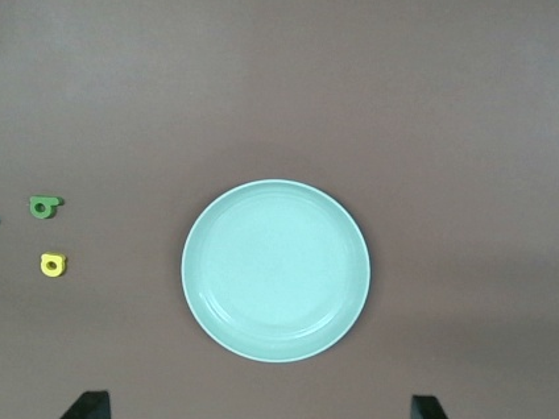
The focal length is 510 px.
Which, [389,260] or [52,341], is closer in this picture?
[389,260]

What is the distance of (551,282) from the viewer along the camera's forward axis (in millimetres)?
539

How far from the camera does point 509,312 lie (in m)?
0.547

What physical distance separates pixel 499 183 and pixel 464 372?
214mm

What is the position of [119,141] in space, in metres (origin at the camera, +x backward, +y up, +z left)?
(-0.554, 0.072, 0.171)

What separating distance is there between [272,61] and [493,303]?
353 mm

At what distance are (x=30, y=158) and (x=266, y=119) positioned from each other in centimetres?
26.2

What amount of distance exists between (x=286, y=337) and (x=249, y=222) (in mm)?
135

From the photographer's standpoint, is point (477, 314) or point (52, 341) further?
point (52, 341)

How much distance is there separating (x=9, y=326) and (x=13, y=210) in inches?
5.40

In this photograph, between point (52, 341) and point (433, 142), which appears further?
point (52, 341)

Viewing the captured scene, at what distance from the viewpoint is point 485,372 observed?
0.558m

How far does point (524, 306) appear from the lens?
545 mm

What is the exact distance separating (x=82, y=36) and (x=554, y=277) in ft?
1.849

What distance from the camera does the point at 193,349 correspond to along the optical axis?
58.2 cm

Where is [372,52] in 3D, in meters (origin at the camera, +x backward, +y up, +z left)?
(-0.520, 0.161, -0.095)

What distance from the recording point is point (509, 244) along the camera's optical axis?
1.760 ft

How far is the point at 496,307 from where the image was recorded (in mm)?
547

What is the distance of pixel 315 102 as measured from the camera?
1.743ft

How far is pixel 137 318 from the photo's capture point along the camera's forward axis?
581 mm

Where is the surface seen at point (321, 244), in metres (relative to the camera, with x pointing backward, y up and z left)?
(-0.547, -0.038, -0.045)
